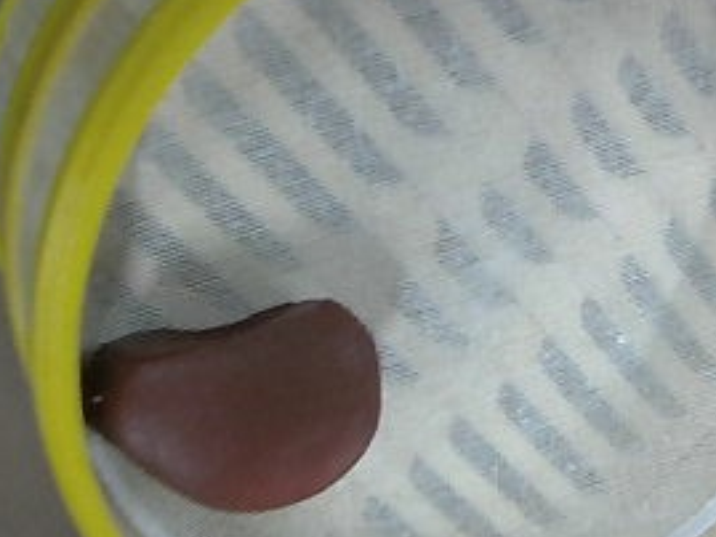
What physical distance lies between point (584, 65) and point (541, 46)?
13 mm

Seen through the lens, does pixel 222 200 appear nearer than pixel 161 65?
No

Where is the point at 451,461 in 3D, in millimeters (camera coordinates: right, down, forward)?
(25, 52, 334)

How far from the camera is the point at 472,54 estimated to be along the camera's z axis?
0.28 meters

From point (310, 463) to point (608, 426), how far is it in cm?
11.3

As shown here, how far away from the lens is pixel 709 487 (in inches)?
13.67

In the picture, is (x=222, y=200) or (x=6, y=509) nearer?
(x=222, y=200)

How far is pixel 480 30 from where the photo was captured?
0.28m

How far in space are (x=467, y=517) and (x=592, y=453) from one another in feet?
0.13

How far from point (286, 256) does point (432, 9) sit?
66mm

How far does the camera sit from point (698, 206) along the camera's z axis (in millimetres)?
324

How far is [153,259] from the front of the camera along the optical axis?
276 millimetres

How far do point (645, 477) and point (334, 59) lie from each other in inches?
6.36

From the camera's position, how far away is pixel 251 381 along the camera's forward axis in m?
0.26

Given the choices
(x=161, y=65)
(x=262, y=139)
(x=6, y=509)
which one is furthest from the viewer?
(x=6, y=509)

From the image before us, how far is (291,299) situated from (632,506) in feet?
0.42

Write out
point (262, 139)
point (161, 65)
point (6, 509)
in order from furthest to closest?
1. point (6, 509)
2. point (262, 139)
3. point (161, 65)

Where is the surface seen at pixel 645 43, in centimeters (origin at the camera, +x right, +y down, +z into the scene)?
(7.0, -5.5, 29.6)

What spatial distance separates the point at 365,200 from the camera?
29.0 cm

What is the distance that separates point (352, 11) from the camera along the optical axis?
26.7cm

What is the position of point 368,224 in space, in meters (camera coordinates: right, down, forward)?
(0.003, -0.010, 0.293)

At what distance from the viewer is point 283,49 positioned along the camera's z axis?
0.27 m

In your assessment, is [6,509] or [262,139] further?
[6,509]
